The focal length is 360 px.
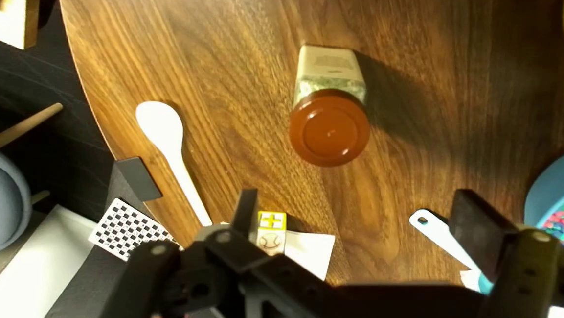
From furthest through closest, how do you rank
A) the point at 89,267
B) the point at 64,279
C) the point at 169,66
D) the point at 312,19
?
the point at 64,279 > the point at 89,267 > the point at 169,66 > the point at 312,19

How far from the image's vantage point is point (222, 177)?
353 mm

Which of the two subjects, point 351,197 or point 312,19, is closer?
point 312,19

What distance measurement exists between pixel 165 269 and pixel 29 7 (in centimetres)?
57.5

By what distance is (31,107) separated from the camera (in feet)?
5.058

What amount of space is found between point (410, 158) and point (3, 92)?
1.761 metres

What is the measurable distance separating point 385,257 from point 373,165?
0.414 feet

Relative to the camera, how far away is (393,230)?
0.375m

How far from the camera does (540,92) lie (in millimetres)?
286

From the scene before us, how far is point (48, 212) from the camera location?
1850mm

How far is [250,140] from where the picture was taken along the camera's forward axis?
1.079 feet

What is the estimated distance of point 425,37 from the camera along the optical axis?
270mm

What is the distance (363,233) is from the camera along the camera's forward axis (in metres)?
0.380

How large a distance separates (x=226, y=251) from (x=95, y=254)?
4.913ft

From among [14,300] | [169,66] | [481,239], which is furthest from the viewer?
[14,300]

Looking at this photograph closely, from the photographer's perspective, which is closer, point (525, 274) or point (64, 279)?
point (525, 274)

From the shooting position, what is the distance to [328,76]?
7.95 inches

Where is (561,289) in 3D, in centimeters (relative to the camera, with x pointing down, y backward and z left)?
(4.1, -11.2, -8.9)

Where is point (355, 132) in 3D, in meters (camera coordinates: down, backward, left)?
(-0.014, -0.191, -0.039)

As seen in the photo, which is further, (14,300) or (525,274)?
(14,300)

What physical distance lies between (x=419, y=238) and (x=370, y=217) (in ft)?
0.202

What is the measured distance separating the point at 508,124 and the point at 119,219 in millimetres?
1222

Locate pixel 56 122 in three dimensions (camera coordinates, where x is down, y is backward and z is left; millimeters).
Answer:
(-158, -1570, 974)
